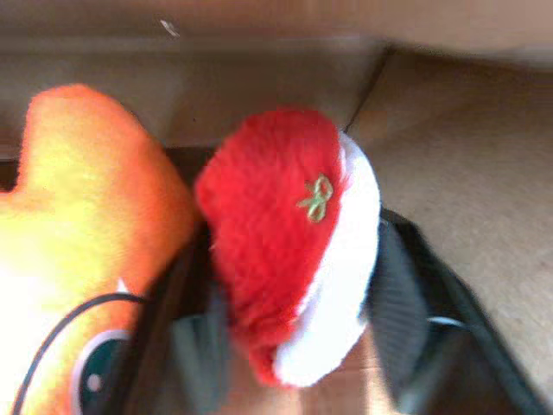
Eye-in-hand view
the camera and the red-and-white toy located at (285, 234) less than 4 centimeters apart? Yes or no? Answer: No.
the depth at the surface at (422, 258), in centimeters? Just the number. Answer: 7.0
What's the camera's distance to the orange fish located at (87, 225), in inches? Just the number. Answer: 3.3
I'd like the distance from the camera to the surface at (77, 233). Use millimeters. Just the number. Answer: 83
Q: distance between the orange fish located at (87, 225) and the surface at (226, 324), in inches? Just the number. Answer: 1.7
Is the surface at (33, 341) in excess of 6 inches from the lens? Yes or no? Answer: No.
